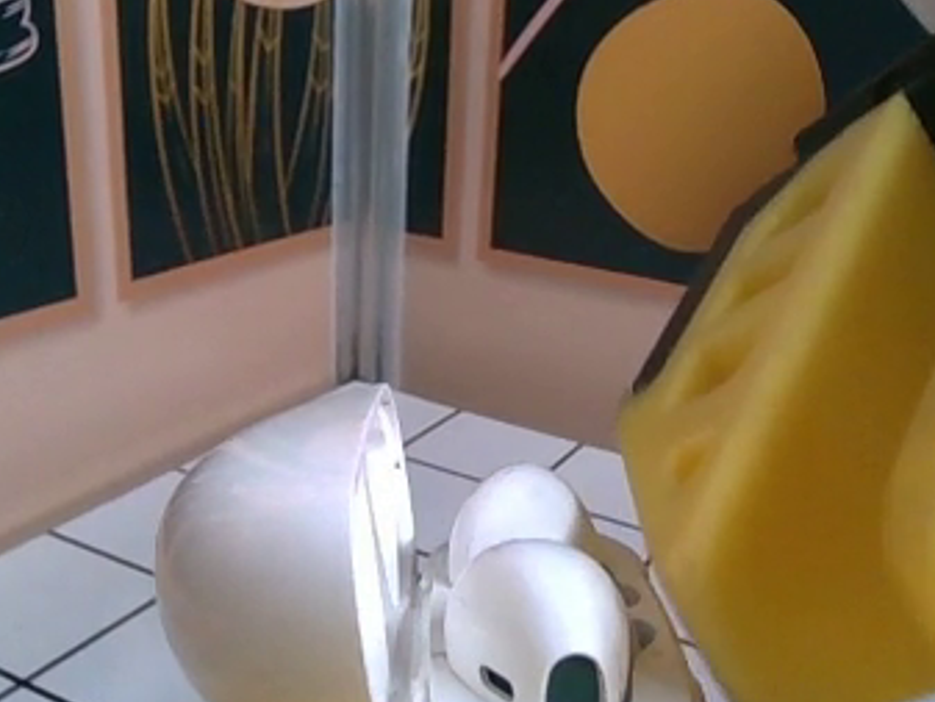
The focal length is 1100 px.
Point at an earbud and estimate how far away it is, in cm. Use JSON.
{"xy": [536, 614], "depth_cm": 7.2}
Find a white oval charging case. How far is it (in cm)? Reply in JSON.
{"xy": [301, 603], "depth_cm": 6.9}
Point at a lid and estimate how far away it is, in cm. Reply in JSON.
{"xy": [289, 531], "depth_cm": 7.0}
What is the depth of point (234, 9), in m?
0.714
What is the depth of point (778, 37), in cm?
70.8
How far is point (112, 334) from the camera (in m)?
0.684
